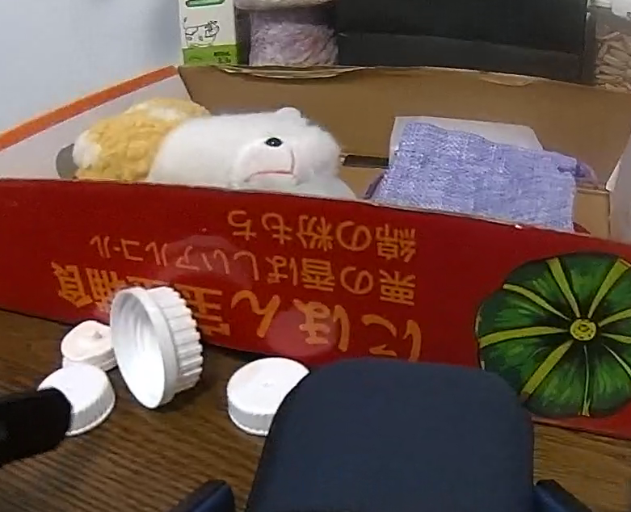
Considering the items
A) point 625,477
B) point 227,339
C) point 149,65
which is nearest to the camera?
point 625,477

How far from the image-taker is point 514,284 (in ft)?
0.526

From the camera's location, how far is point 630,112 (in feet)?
1.062

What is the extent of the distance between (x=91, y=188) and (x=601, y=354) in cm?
17.7

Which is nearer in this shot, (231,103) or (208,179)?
(208,179)

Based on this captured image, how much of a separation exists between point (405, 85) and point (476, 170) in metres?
0.117

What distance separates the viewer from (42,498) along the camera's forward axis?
0.170 m

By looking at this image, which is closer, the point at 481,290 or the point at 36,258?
the point at 481,290

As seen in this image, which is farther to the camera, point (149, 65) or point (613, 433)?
point (149, 65)

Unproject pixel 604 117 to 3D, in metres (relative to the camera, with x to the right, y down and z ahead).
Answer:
(0.172, -0.090, 0.331)

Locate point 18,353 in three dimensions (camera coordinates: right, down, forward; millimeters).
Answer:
(-133, 38, 242)

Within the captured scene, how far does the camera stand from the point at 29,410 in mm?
149

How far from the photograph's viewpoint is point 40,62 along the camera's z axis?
3.262 feet

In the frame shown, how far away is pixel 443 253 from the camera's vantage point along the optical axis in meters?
0.165

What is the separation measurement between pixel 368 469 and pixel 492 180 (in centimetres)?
18.9

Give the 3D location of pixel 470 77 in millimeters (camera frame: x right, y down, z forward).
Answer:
(93, -114, 356)

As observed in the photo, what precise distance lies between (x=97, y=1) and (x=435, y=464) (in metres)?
0.980

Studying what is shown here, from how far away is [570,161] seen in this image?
0.280m

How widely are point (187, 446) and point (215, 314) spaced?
4.8 centimetres

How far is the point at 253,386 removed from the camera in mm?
196

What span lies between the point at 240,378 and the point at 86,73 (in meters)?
0.924

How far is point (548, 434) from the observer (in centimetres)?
17.9

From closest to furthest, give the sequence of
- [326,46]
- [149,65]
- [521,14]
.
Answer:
[521,14]
[326,46]
[149,65]
